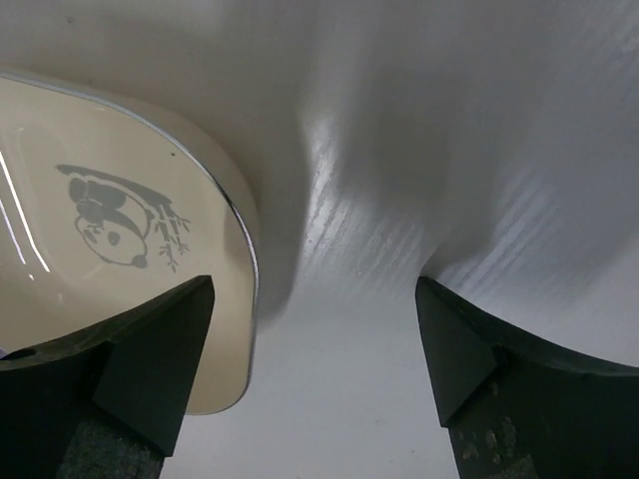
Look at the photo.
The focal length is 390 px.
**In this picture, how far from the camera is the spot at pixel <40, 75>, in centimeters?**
13.2 cm

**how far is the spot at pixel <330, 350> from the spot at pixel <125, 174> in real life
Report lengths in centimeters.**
11.3 cm

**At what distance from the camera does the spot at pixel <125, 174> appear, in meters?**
0.146 m

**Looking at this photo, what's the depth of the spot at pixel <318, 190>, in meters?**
0.134 m

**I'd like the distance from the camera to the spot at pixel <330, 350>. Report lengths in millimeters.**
179 mm

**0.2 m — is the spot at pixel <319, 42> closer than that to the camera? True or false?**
true

